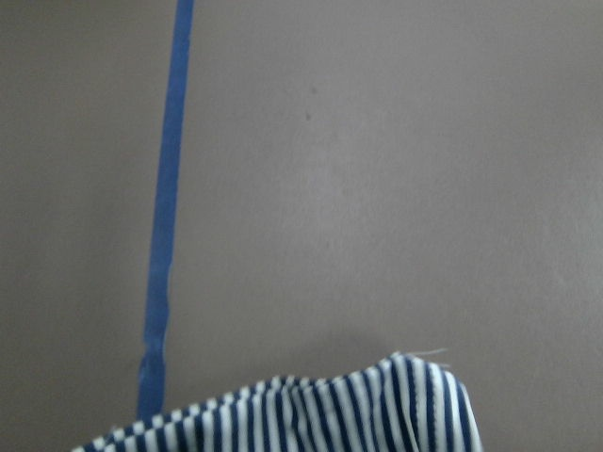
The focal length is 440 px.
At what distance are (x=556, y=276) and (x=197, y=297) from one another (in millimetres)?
187

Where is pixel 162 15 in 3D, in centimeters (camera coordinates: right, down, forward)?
(-8.5, -12.7, 26.5)

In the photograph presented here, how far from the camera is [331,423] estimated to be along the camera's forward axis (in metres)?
0.174

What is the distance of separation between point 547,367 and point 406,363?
7.8 cm

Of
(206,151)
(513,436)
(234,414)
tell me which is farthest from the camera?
(206,151)

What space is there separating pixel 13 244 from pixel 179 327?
0.080 metres

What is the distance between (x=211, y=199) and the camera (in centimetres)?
21.5

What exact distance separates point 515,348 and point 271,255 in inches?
4.94

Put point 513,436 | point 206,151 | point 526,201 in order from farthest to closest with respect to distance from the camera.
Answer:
point 526,201
point 206,151
point 513,436

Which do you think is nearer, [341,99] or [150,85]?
[150,85]

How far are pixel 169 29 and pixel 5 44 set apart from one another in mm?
87

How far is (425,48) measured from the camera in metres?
0.297

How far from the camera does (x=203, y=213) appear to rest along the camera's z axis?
21.1cm

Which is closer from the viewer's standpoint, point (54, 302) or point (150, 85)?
point (54, 302)

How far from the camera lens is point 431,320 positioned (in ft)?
0.681

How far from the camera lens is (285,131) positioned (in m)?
0.243

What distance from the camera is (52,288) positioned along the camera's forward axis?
182 mm

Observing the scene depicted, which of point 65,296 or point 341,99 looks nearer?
point 65,296

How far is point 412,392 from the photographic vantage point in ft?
0.587

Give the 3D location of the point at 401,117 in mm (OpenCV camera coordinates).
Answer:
(60, -65, 264)

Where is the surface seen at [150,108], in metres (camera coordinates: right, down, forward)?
(-0.081, -0.062, 0.233)

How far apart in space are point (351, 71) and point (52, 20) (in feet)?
0.581

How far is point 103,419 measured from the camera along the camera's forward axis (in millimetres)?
164
